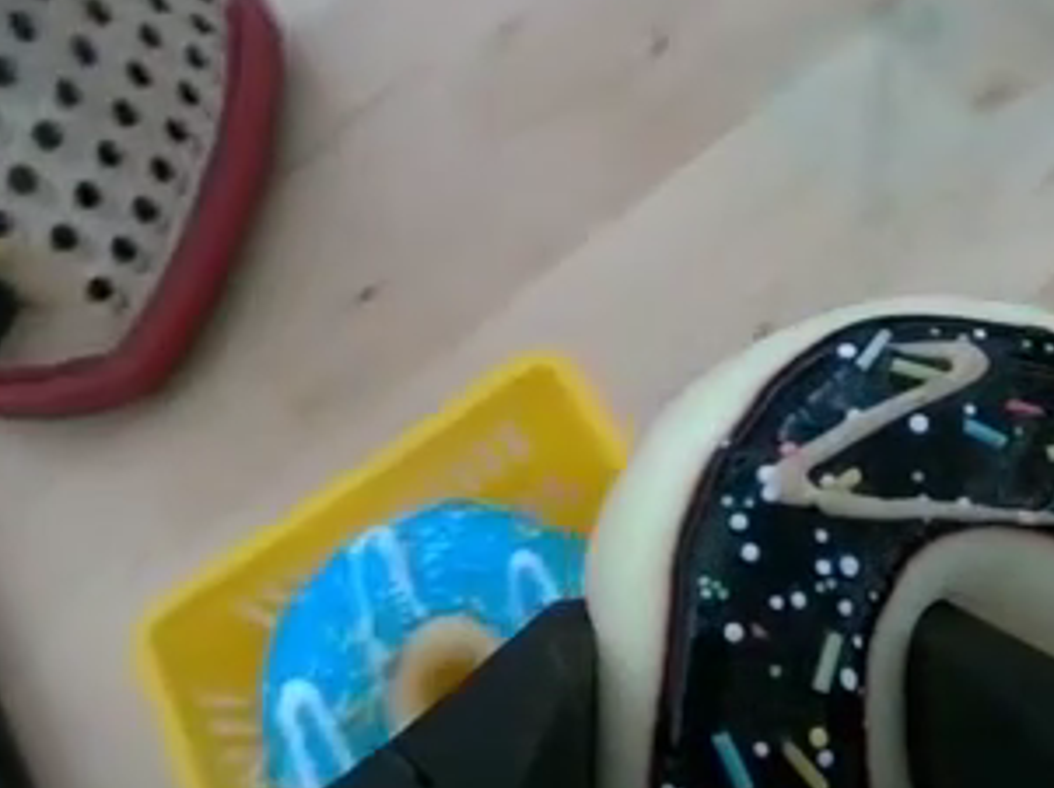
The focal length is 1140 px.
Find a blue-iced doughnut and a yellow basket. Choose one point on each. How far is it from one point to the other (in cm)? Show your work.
Blue-iced doughnut: at (453, 572), depth ≈ 24.1 cm
Yellow basket: at (523, 446), depth ≈ 25.3 cm
Difference in the image plane ≈ 3.0 cm
Depth difference = 25.3 - 24.1 = 1.2 cm
Distance = √(difference in the image plane² + depth difference²) = √(3.0² + 1.2²) = 3.2 cm
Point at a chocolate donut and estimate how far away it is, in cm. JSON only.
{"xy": [933, 450], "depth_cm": 9.8}
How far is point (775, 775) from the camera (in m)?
0.088
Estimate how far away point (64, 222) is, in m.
0.302
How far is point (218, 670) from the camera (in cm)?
25.9
